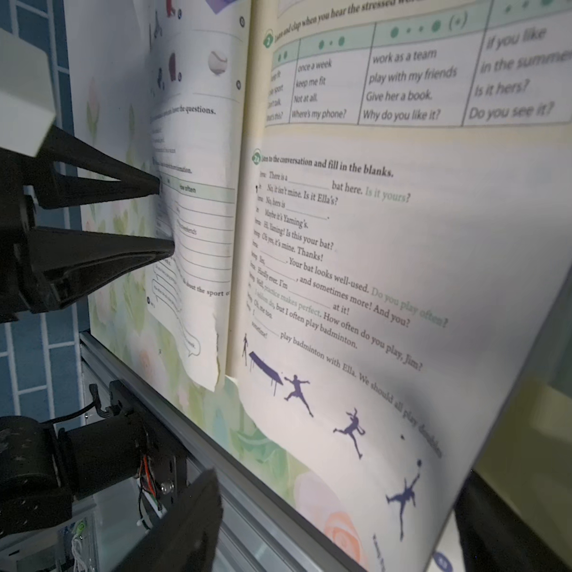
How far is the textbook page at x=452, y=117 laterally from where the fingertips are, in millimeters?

Right: 38 millimeters

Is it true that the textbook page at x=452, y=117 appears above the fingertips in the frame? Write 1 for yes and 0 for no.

1

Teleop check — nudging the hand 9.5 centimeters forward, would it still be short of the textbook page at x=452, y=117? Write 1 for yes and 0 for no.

0

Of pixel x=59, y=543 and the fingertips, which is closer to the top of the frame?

The fingertips

